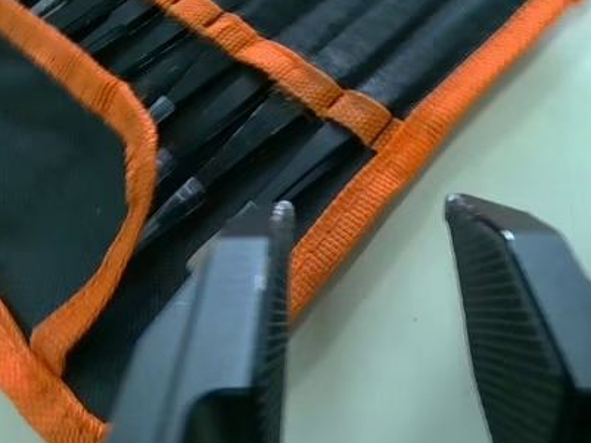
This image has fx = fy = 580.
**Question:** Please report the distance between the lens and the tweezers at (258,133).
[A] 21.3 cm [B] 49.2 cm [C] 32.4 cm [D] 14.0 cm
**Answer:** [D]

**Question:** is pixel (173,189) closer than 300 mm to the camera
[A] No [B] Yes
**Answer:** [B]

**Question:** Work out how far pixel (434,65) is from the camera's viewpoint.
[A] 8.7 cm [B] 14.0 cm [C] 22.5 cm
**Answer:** [B]

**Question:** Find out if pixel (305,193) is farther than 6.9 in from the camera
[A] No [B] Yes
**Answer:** [A]

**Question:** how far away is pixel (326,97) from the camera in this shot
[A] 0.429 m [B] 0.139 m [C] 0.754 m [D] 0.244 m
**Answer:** [B]

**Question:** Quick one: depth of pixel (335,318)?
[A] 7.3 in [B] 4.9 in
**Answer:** [B]

